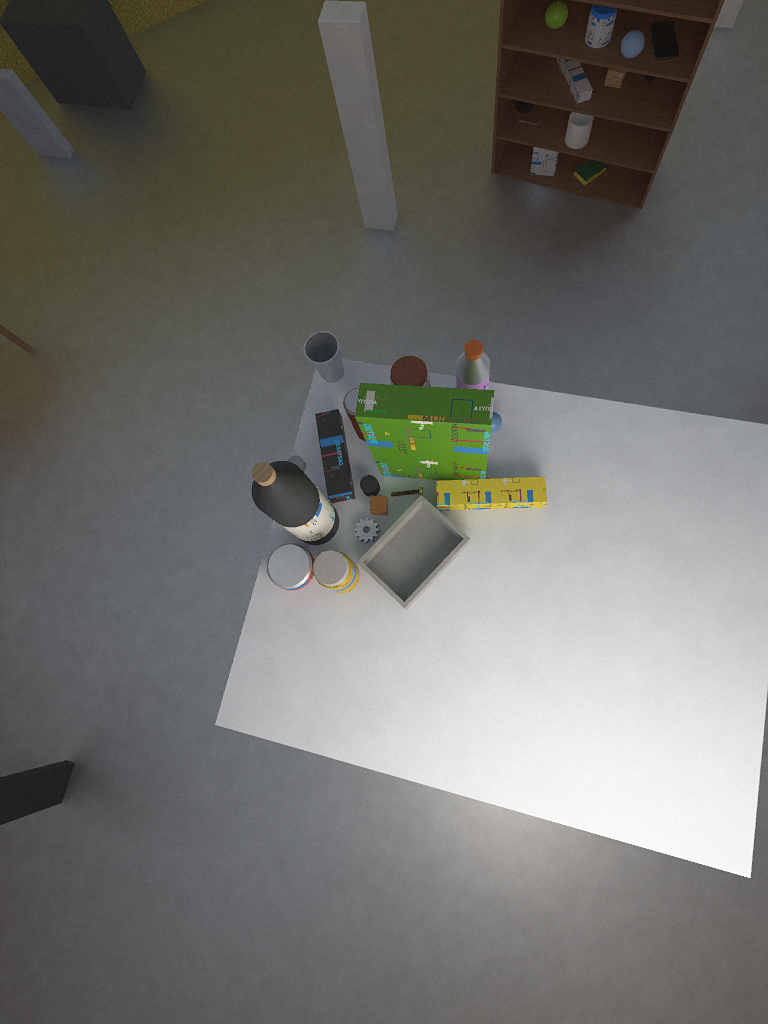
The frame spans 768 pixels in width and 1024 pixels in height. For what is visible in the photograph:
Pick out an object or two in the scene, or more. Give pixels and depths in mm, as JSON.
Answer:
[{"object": "box", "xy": [426, 430], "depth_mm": 857}, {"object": "can", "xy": [290, 566], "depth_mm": 1055}]

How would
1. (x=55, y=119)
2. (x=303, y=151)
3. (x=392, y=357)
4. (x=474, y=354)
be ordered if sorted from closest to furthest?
(x=474, y=354), (x=392, y=357), (x=303, y=151), (x=55, y=119)

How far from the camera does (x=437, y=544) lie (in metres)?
1.061

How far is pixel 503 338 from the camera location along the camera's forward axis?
7.102 ft

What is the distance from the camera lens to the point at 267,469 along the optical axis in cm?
80.6

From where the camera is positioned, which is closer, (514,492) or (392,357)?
(514,492)

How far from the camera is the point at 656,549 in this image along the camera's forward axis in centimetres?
101.1

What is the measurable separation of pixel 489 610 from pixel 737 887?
1370 mm

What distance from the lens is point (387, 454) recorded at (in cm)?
98.5

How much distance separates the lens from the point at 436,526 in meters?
1.069

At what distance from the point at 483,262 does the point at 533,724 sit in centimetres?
184.9

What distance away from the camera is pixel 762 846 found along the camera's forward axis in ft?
5.481

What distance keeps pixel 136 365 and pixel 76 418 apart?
31.8 centimetres

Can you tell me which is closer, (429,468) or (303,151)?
(429,468)

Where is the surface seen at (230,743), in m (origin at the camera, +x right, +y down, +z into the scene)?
(-0.513, 0.773, 1.939)

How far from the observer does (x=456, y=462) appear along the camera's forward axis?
3.217 feet

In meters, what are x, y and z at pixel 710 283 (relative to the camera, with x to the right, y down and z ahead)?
(1.186, -0.830, 2.109)

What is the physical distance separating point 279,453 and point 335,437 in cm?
111.5
